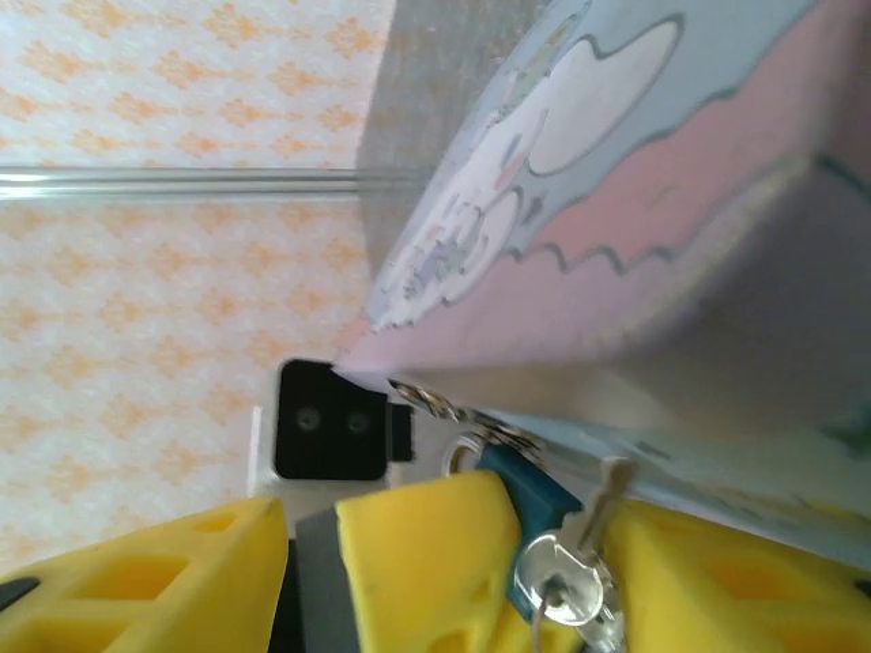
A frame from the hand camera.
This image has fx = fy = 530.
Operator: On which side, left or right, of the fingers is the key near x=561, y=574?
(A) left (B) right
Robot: (B)
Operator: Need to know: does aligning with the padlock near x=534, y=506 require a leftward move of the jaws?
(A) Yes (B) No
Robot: (B)
